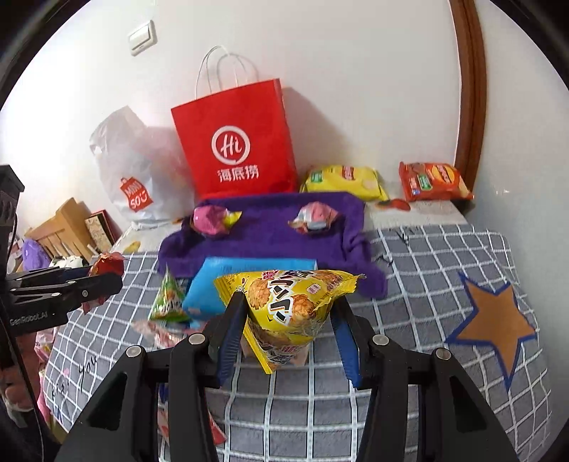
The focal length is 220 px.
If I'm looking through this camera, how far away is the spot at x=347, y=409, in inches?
6.4 inches.

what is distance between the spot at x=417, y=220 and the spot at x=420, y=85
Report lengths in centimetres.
33.0 centimetres.

